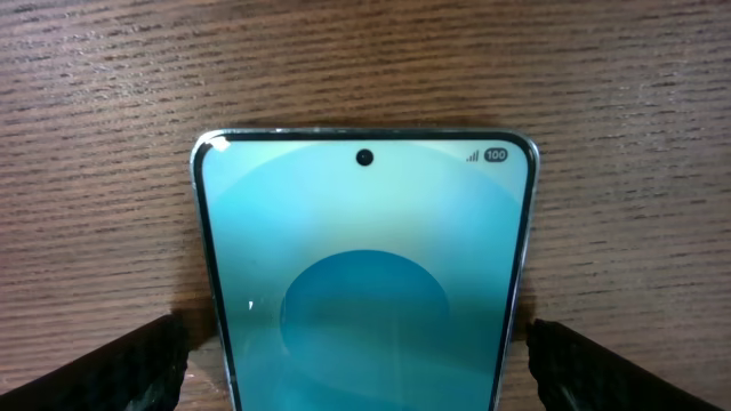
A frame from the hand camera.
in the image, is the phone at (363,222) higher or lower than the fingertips higher
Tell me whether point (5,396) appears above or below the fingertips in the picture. below
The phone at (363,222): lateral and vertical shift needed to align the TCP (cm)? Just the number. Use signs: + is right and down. 0.0, -3.2
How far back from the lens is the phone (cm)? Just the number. 8.4
